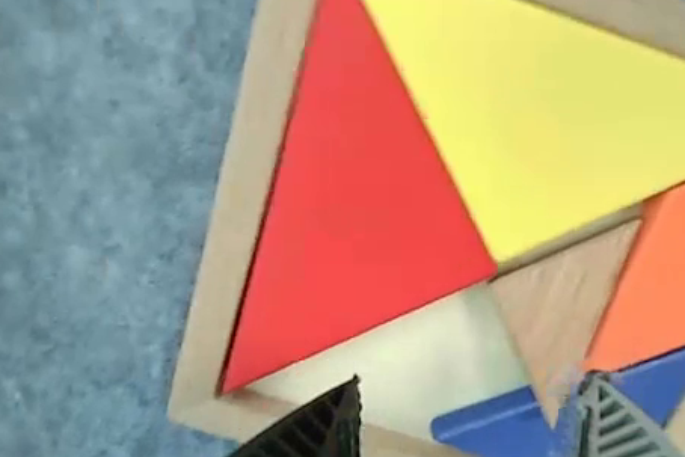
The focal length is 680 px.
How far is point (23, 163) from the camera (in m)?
0.15
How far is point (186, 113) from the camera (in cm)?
14.1
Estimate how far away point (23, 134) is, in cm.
14.3
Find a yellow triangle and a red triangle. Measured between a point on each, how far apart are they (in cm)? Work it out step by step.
Yellow triangle: at (560, 121), depth ≈ 13.1 cm
Red triangle: at (368, 236), depth ≈ 14.1 cm
Offset in the image plane ≈ 4.3 cm
Depth offset = 14.1 − 13.1 = 1.0 cm
Straight-line distance = √(offset in the image plane² + depth offset²) = √(4.3² + 1.0²) = 4.4 cm
